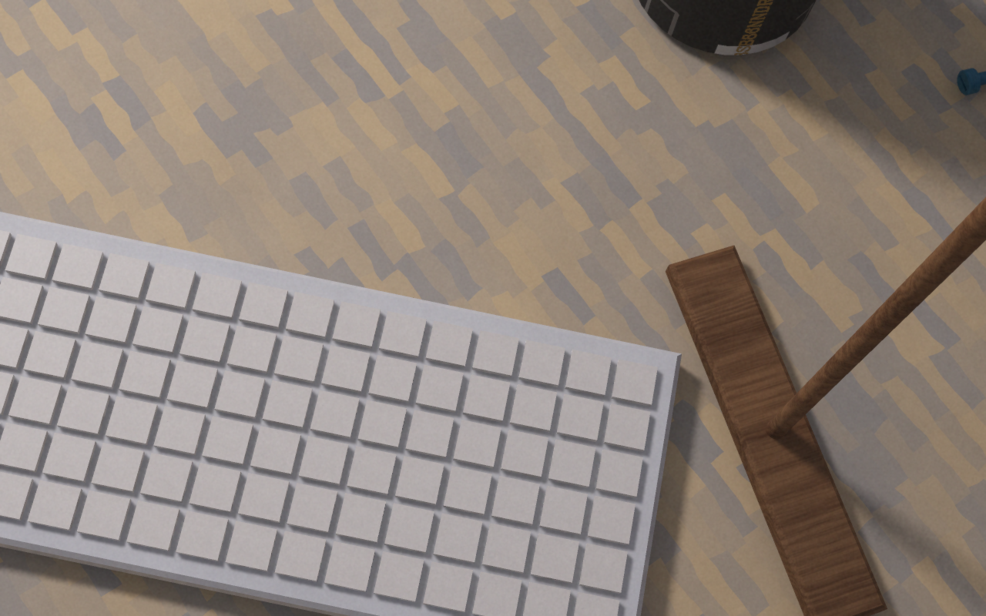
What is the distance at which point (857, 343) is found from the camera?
1.568 ft

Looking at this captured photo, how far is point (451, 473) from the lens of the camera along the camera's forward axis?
0.569m

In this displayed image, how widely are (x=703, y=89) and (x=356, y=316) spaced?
191 millimetres

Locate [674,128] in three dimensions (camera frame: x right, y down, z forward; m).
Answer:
(0.080, -0.079, 0.645)

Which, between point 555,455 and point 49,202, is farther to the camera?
point 49,202

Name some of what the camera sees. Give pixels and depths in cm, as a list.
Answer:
- keyboard (319, 436): 57.3 cm

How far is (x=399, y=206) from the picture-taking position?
623 mm

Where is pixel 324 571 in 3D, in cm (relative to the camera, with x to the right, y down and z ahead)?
(-6.4, 10.0, 55.6)

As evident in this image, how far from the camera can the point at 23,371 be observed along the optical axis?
573mm

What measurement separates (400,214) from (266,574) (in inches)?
6.41

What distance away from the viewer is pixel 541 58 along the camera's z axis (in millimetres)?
652

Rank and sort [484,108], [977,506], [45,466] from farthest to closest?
[484,108], [977,506], [45,466]

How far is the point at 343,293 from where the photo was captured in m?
0.594

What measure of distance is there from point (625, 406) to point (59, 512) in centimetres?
22.2

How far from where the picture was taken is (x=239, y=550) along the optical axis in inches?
21.77

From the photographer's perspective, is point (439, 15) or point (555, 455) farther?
point (439, 15)

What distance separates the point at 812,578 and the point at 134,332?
284 millimetres

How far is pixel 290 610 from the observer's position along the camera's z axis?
1.849ft
